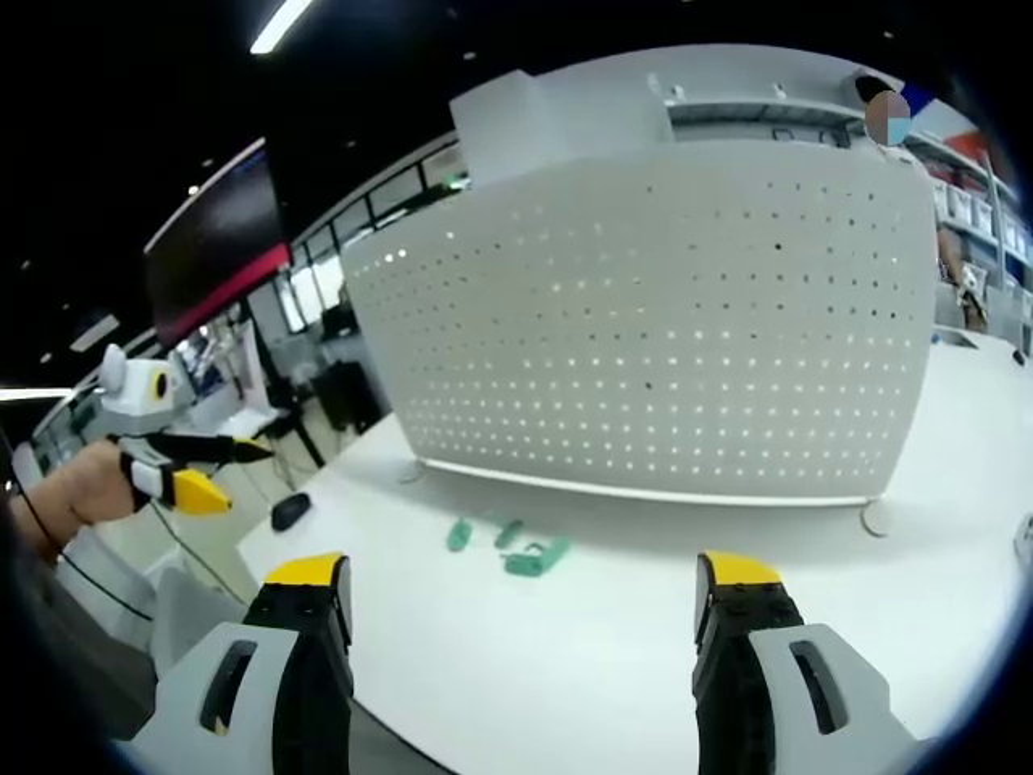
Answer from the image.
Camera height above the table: 0.304 meters
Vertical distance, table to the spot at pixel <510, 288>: 0.267 meters
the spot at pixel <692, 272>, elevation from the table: 0.262 meters
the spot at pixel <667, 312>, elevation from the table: 0.228 meters
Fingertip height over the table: 0.200 meters
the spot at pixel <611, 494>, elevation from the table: 0.000 meters
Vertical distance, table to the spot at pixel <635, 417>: 0.118 meters
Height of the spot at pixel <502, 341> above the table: 0.211 meters
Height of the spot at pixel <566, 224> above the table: 0.318 meters
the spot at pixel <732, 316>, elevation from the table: 0.222 meters
